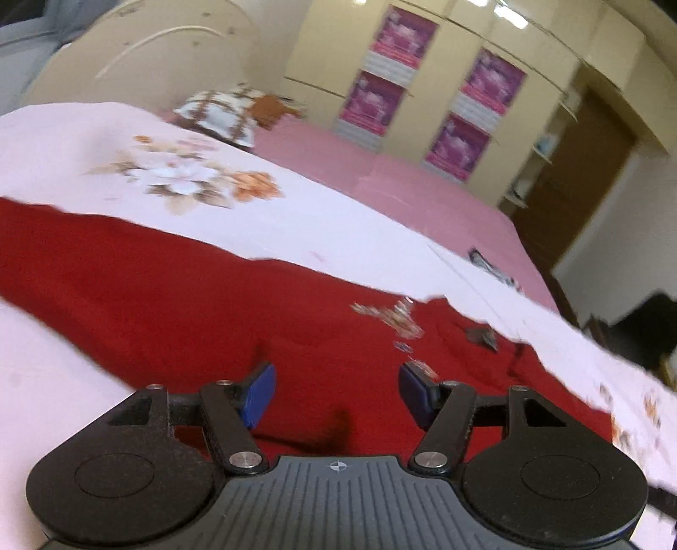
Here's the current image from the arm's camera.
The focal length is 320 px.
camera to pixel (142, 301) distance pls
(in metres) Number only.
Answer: 0.177
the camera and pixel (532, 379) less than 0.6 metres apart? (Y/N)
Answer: Y
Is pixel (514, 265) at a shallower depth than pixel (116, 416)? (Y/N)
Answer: N
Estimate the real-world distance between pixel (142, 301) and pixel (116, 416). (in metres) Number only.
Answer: 0.128
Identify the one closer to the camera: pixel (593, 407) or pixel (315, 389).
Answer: pixel (315, 389)
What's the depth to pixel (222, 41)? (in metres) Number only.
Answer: 1.172
